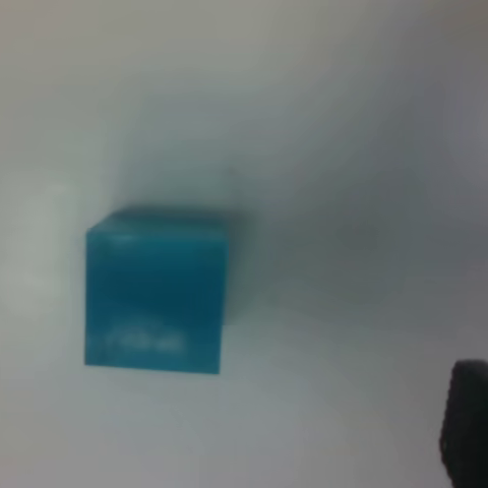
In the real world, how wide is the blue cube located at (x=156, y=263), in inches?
Somewhere near 1.6 in.
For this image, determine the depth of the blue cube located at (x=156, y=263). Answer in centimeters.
About 17.5 cm from the camera.
